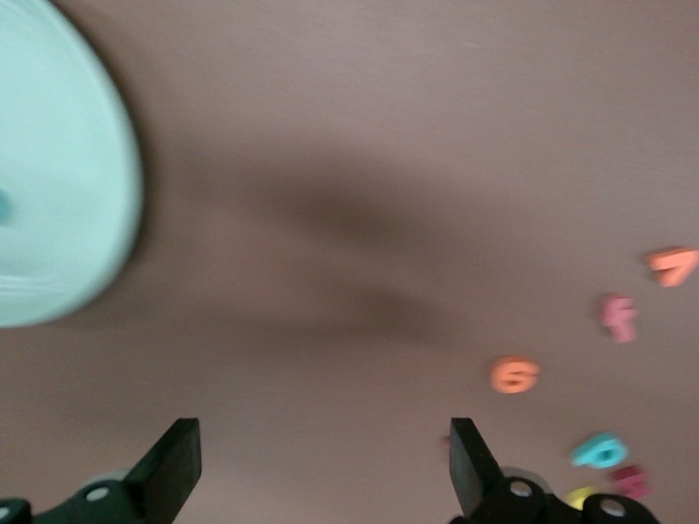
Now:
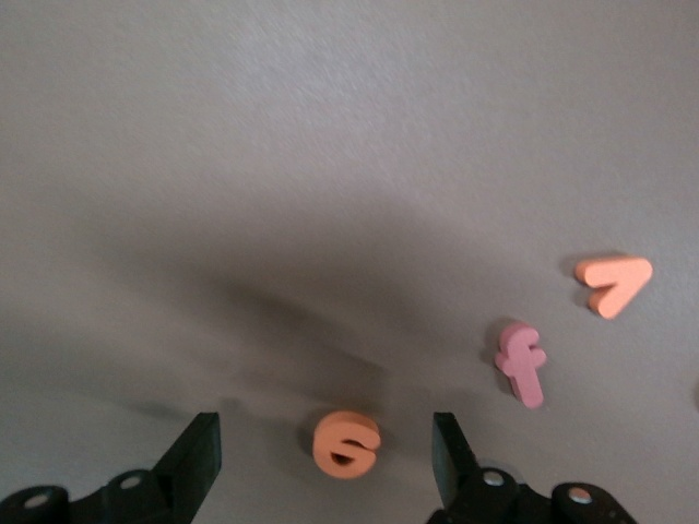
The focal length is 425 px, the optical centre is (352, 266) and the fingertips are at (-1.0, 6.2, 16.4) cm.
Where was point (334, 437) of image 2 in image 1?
[507, 370]
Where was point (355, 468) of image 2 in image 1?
[520, 387]
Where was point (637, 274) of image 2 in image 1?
[690, 260]
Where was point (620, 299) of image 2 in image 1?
[680, 275]
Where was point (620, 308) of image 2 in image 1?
[679, 280]
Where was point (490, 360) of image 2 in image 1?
[594, 318]
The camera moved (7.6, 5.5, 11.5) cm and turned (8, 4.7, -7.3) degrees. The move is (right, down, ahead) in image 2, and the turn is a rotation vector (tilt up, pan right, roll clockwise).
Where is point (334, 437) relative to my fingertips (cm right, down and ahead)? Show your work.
Same point in image 1: (507, 370)
Lens distortion: small
Without the rotation = (507, 370) rotated by (-8, -4.7, 7.3) degrees = (457, 449)
Disparity in x = 457 - 334 = 123 px
Pixels from centre = 457 - 352 = 105 px
Depth = (focal length * move right - pixels from centre * move ahead) / disparity = (425 * 7.6 - 105 * 11.5) / 123 = (3230 - 1207.5) / 123 = 2022.5 / 123 = 16.4 cm
Right of the camera = (x - centre x) * depth / focal length = (334 - 352) * 16.4 / 425 = -0.7 cm
Down from the camera = (y - centre y) * depth / focal length = (437 - 266) * 16.4 / 425 = 6.6 cm
Offset = (right, down, depth) - fingertips = (-0.7, 6.6, 16.4) - (-1.0, 6.2, 16.4) = (0.3, 0.4, 0.0) cm
Between the fingers? yes
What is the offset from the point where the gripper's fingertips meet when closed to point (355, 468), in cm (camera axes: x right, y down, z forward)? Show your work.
Same point in image 1: (520, 387)
Lens distortion: small
Without the rotation = (520, 387) rotated by (-8, -4.7, 7.3) degrees = (468, 469)
Disparity in x = 468 - 355 = 113 px
Pixels from centre = 468 - 352 = 116 px
Depth = (focal length * move right - pixels from centre * move ahead) / disparity = (425 * 7.6 - 116 * 11.5) / 113 = (3230 - 1334) / 113 = 1896 / 113 = 16.8 cm
Right of the camera = (x - centre x) * depth / focal length = (355 - 352) * 16.8 / 425 = 0.1 cm
Down from the camera = (y - centre y) * depth / focal length = (468 - 266) * 16.8 / 425 = 8.0 cm
Offset = (right, down, depth) - fingertips = (0.1, 8.0, 16.8) - (-1.0, 6.2, 16.4) = (1.1, 1.8, 0.4) cm
Between the fingers? no
